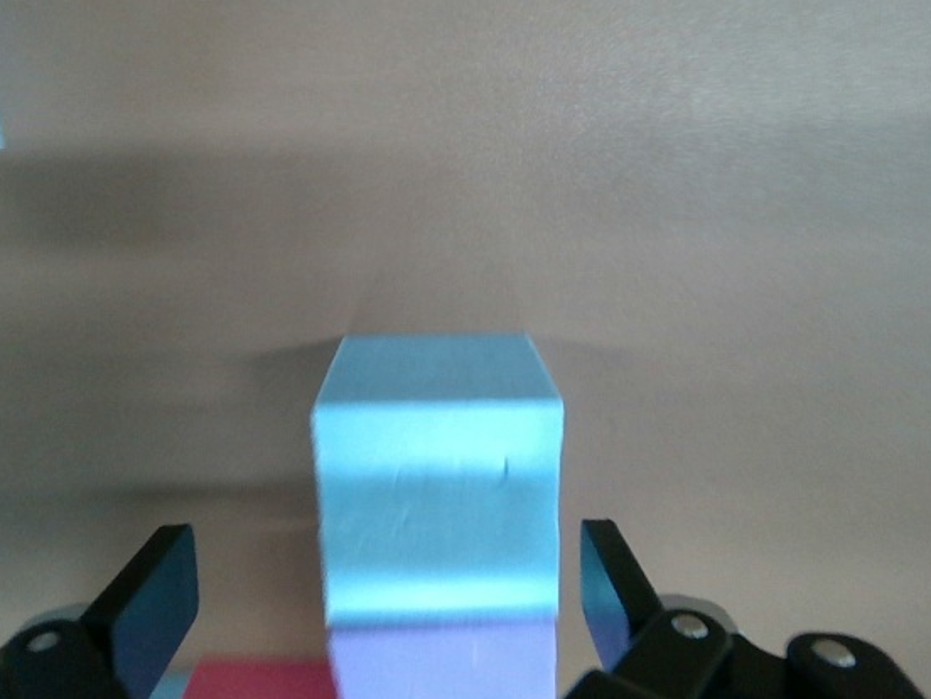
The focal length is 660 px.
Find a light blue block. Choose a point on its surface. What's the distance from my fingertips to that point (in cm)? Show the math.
Where the fingertips would meet: at (389, 534), depth ≈ 16.4 cm
Light blue block: at (437, 429), depth ≈ 15.3 cm
Ahead = object depth − fingertip depth = 15.3 − 16.4 = -1.1 cm
Right of the fingertips ≈ 1.2 cm
Down from the fingertips ≈ -2.9 cm
Total distance = √(ahead² + right² + down²) = √((-1.1)² + 1.2² + (-2.9)²) = 3.3 cm
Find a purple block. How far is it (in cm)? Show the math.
Pixel: (456, 661)
Edges: (331, 658), (555, 658)
Span in pixels = 555 − 331 = 224 px
Real span ≈ 5.7 cm
Distance from the camera = focal length × real span / span in pixels = 660 × 5.7 / 224 = 16.8 cm
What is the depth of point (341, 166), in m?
0.202
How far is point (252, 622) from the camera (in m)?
0.230
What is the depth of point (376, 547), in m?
0.158
